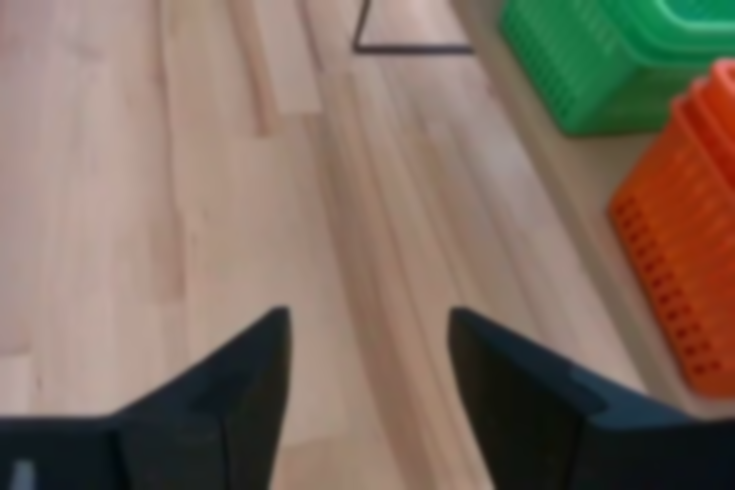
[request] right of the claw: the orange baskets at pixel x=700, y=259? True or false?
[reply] true
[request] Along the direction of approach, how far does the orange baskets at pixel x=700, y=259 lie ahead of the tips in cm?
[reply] 5.3
